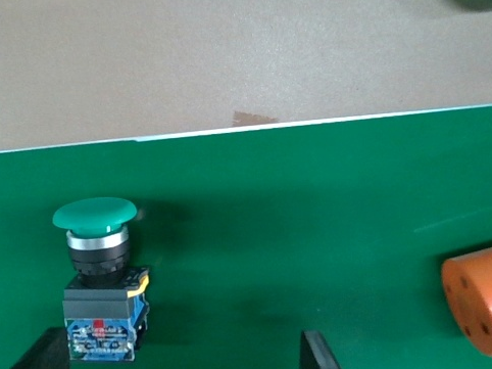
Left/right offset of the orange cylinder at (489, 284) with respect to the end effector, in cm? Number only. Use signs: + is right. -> 12.6
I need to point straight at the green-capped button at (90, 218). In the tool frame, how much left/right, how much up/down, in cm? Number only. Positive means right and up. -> (-4.2, 5.0)
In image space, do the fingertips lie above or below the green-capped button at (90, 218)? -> below
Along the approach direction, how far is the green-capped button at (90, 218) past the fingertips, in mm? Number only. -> 12
